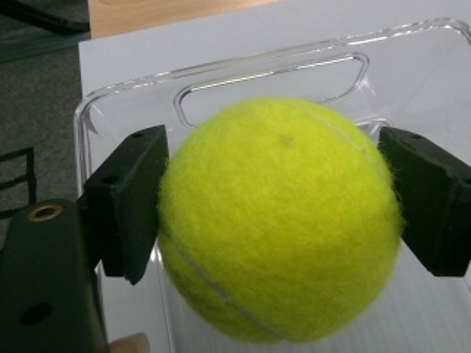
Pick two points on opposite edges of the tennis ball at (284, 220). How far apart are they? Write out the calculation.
Physical size: about 6.8 cm
Edge pixels: (161, 220), (401, 220)
Apparent size = 401 - 161 = 240 px
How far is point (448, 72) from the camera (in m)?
0.21
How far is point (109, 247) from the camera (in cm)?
7.9
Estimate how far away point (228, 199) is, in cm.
8.0
